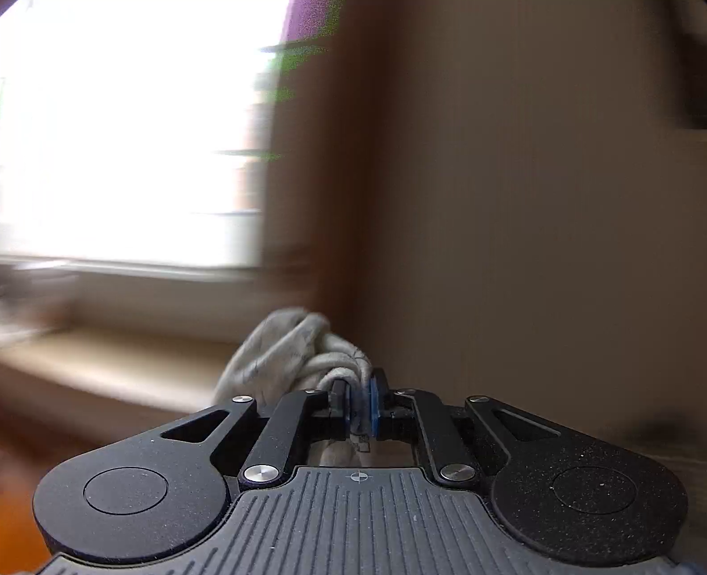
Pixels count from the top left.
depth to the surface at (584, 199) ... 0.283 m
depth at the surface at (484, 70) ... 0.251 m
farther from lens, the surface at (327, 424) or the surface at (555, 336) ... The surface at (555, 336)
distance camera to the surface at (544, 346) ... 0.314 m
